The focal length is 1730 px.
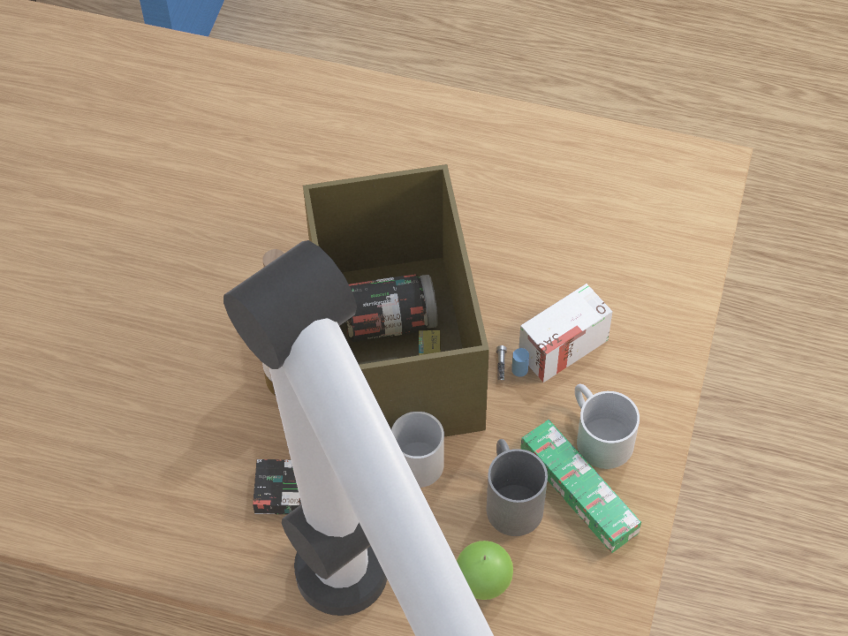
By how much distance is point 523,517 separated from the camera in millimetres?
2264

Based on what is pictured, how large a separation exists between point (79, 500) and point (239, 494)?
0.217 meters

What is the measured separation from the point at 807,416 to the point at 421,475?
1375mm

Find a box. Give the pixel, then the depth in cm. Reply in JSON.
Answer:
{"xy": [565, 332], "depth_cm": 238.7}

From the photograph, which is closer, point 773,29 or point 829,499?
point 829,499

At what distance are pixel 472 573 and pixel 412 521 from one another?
1.702ft

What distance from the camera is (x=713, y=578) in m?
3.279

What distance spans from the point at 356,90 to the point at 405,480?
1.120m

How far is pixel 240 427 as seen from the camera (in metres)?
2.404

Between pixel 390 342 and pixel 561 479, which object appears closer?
pixel 561 479

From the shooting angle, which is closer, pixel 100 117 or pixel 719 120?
pixel 100 117

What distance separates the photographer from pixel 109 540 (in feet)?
7.596

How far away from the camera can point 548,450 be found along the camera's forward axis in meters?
2.338

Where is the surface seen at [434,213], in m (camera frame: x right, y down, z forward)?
(0.014, -0.148, 2.447)

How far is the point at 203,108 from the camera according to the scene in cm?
270.1

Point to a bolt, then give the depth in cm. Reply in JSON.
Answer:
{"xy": [501, 362], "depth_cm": 244.0}

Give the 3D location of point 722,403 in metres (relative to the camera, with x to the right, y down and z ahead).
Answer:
(0.600, 0.172, 3.477)

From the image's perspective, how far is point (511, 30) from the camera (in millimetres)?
3999

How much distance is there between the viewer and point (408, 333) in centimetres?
244.9
